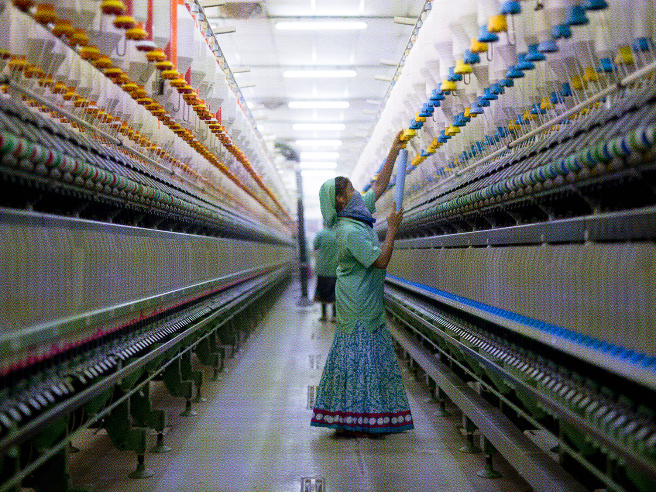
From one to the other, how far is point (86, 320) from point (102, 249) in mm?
488

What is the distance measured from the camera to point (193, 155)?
5.79 m

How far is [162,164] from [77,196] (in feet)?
8.44

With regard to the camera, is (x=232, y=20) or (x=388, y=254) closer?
(x=388, y=254)

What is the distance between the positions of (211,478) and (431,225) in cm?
294

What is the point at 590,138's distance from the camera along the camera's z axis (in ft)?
7.05

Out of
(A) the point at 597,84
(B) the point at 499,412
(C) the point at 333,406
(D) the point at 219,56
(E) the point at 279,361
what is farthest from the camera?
(E) the point at 279,361

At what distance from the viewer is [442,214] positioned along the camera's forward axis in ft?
14.8

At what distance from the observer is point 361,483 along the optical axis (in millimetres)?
3276

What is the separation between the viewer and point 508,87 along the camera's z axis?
3179mm

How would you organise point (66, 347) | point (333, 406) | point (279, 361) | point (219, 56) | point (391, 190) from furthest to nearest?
point (391, 190)
point (279, 361)
point (219, 56)
point (333, 406)
point (66, 347)

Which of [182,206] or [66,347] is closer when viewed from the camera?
[66,347]

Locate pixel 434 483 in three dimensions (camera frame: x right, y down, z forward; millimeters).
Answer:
(570, 1270, 3266)

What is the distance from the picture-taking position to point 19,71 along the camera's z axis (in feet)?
9.34

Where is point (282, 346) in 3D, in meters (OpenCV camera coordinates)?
(-0.59, 1.32, 8.04)

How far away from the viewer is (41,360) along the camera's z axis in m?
2.14

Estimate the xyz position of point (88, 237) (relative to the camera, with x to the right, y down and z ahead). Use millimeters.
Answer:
(-1054, -37, 2683)

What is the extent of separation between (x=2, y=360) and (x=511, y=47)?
8.03 feet

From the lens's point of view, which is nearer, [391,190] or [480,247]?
[480,247]

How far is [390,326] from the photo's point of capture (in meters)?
7.02

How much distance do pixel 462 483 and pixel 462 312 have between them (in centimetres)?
114

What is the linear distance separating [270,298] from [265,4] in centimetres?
651

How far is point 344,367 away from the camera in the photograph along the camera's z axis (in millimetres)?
3993
